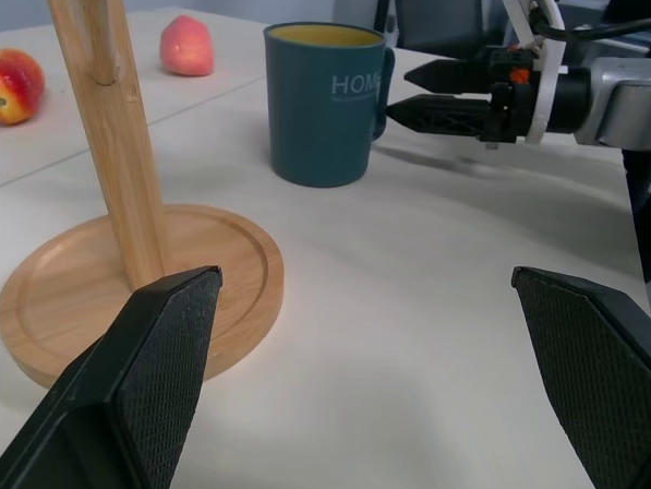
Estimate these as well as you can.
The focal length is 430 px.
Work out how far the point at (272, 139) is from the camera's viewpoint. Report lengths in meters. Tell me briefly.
Maybe 0.318 meters.
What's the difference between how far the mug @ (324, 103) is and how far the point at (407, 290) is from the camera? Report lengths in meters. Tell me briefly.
Close to 0.040 meters.
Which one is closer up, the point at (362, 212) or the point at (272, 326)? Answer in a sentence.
The point at (272, 326) is closest.
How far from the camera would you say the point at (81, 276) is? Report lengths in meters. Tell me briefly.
About 0.208 meters from the camera.
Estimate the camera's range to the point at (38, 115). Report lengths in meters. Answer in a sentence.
The depth is 0.376 meters.
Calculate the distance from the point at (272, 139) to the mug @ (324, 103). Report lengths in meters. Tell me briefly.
Estimated: 0.057 meters.
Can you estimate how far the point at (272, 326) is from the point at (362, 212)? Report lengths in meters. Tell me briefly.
About 0.123 meters.
